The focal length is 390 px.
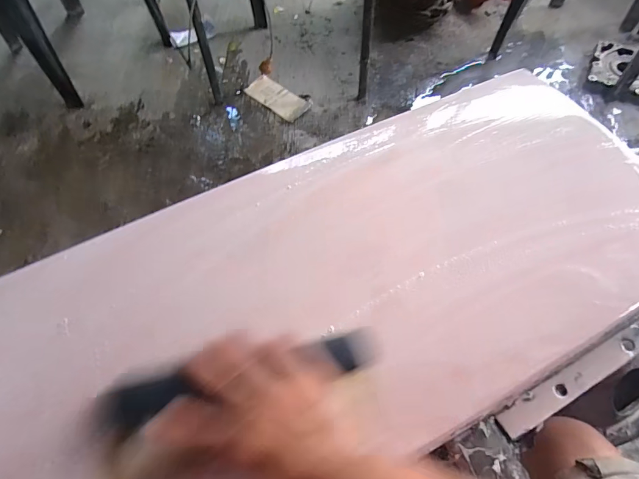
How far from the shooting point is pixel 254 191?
476mm

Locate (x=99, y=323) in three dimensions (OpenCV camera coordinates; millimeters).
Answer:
(-225, 86, 398)

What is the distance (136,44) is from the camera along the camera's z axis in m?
1.473

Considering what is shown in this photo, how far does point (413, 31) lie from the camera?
1.389 meters

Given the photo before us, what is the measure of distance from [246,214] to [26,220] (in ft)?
2.742

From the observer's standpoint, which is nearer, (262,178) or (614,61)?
(262,178)

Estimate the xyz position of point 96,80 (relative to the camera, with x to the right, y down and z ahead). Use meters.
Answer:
(-0.751, -0.534, 1.308)

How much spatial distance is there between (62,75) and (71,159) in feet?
0.880

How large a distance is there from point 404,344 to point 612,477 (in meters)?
0.261

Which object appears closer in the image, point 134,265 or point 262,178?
point 134,265

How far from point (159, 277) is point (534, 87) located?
583mm

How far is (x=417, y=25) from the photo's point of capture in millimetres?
1383

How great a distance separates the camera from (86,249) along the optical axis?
43.6 centimetres

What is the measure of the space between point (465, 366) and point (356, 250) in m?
0.159

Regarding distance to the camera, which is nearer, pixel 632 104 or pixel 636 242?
pixel 636 242

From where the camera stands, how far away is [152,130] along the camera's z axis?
45.04 inches

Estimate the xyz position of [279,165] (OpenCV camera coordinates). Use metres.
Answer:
(-0.051, -0.095, 0.498)

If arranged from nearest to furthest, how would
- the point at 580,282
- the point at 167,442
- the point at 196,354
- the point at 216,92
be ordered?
the point at 167,442, the point at 196,354, the point at 580,282, the point at 216,92

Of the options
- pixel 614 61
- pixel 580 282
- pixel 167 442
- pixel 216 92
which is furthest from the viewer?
pixel 614 61

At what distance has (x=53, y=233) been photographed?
3.110 ft

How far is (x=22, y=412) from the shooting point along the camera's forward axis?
0.360 m

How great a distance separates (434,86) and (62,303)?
1189 millimetres

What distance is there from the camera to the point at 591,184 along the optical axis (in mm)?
490
